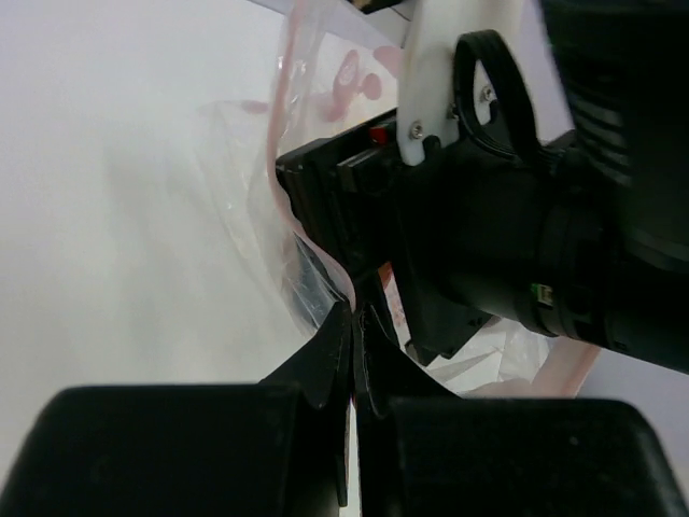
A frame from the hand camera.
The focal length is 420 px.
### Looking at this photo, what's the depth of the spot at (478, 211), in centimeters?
13.1 cm

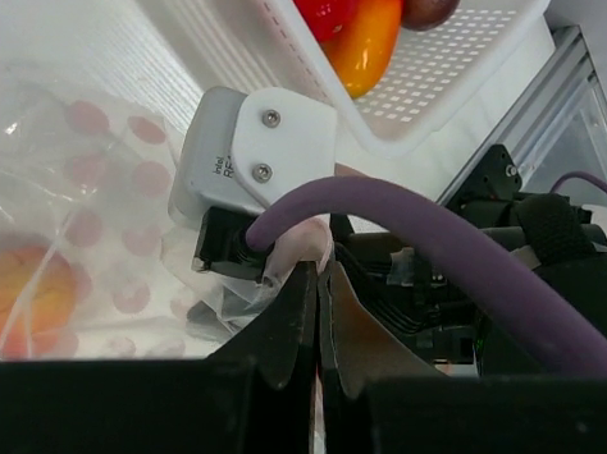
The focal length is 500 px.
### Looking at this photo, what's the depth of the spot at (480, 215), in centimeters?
51.3 cm

